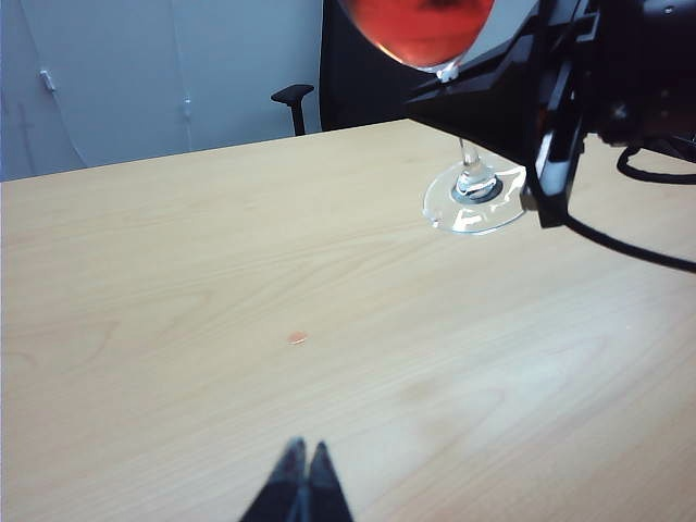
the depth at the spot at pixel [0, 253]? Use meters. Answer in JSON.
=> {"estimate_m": 0.469}
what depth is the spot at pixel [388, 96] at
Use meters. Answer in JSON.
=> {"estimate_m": 1.766}
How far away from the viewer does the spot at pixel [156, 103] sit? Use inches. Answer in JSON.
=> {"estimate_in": 72.1}
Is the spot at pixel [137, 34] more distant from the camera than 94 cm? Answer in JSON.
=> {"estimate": true}
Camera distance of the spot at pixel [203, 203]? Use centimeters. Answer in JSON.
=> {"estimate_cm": 57.4}
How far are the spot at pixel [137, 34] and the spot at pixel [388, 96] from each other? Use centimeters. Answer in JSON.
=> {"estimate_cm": 88.8}
